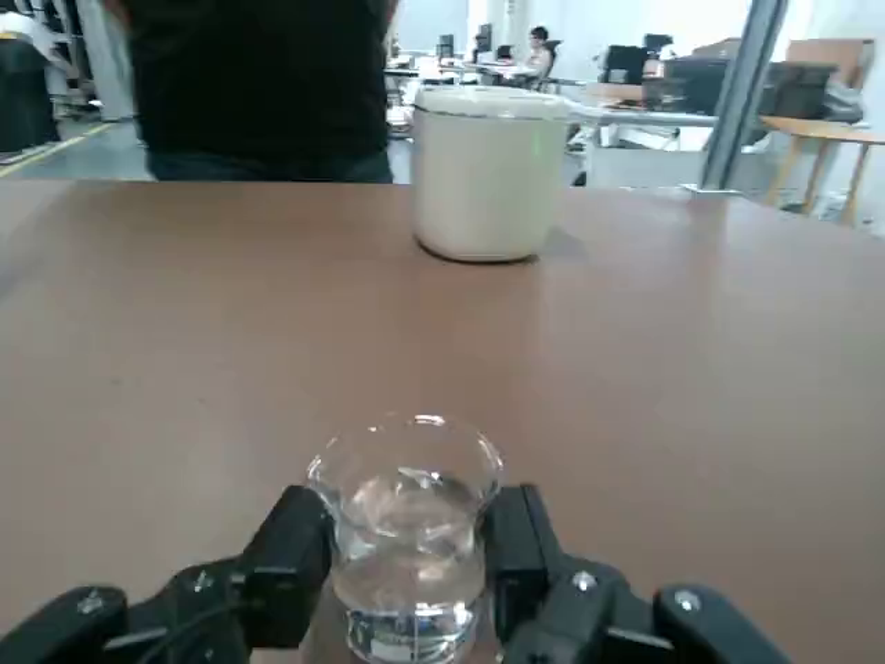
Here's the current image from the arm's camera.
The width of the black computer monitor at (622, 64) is seventeen centimetres.
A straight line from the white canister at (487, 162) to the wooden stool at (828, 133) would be two hundred twenty-nine centimetres long.
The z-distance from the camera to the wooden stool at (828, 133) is two hundred six centimetres.
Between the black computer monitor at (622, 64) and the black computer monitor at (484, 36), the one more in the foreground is the black computer monitor at (622, 64).
